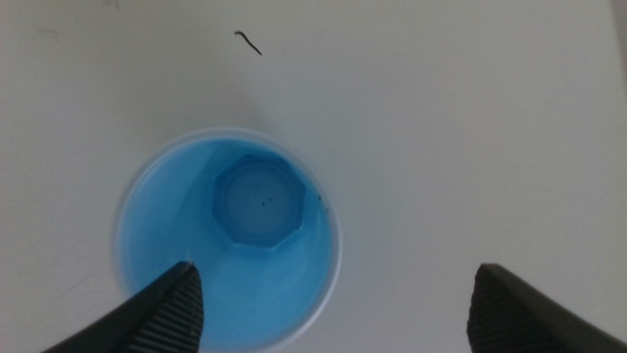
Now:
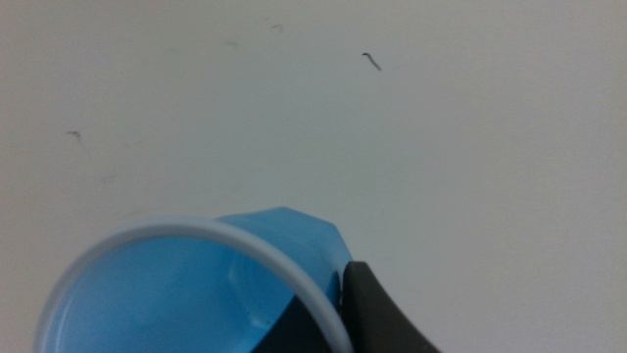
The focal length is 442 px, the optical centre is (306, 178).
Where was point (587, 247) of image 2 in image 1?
[523, 253]
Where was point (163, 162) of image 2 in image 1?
out of view
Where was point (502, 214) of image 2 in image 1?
[421, 225]
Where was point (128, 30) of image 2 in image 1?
out of view
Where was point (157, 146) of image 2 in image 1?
out of view
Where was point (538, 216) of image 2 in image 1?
[464, 223]
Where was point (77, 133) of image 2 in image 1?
out of view
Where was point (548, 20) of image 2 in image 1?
out of view
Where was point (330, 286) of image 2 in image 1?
on the gripper
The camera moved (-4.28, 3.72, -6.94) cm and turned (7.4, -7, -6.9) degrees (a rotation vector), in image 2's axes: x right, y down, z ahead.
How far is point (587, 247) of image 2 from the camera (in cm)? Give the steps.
Match in image 1: (523, 253)
Lens distortion: small
Without the rotation = (523, 253) rotated by (-7.4, 7, 6.9) degrees = (589, 353)
Shift in y = 353 - 247 = 106 px
Pixels from centre = 353 - 178 = 175 px
Depth = (focal length * move down - pixels from centre * move ahead) / shift = (442 * 3.72 - 175 * (-6.94)) / 106 = (1644.24 - (-1214.5)) / 106 = 2858.74 / 106 = 27.0 cm
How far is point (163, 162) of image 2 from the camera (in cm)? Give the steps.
Match in image 1: out of view, so can't triangulate
Depth: about 30.9 cm
